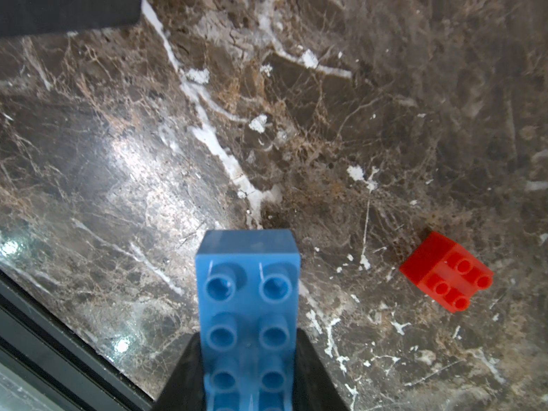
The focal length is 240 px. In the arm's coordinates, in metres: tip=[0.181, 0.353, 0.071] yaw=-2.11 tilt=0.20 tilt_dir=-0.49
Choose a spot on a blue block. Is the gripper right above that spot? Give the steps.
Blue block: at (246, 261)
Going straight down, the gripper lands at: (251, 345)
Error right in the picture: about 0.000 m
Error up in the picture: about 0.042 m
Picture right, in the arm's axes = (cos(yaw), sin(yaw)) = (cos(-2.11), sin(-2.11)) = (-0.513, -0.858)
Picture up, in the arm's axes = (-sin(yaw), cos(yaw)) = (0.858, -0.513)
Move = error right * picture right + error up * picture up = 0.000 * (-0.513, -0.858) + 0.042 * (0.858, -0.513) = (0.036, -0.022) m
Target = tip + move = (0.181, 0.353) + (0.036, -0.022) = (0.217, 0.331) m
Distance to move = sqrt(0.036^2 + (-0.022)^2) = 0.042 m
Lined up (within 0.02 m)? 0.042 >= 0.02, so no
